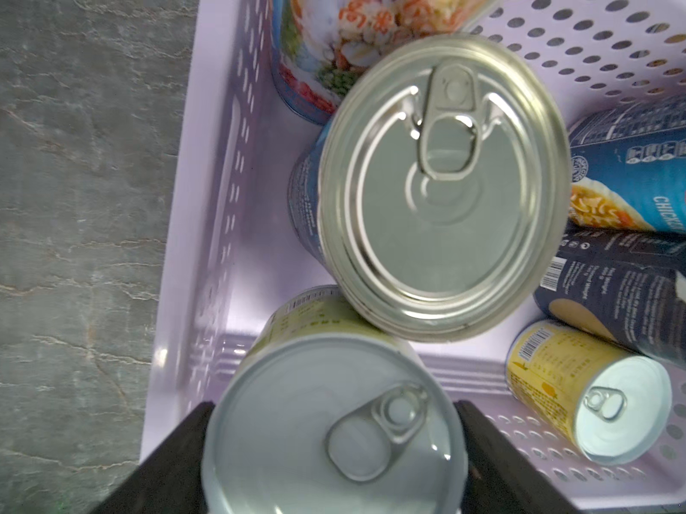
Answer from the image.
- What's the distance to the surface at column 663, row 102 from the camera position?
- 17.7 cm.
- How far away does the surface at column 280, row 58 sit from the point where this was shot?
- 12.7 cm.
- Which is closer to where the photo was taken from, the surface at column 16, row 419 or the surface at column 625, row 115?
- The surface at column 16, row 419.
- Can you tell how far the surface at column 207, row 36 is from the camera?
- 8.8 cm.
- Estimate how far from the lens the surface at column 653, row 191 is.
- 17.5 cm.
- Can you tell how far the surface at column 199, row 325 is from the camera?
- 11.4 cm.
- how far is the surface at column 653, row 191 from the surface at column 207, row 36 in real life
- 23.9 cm.
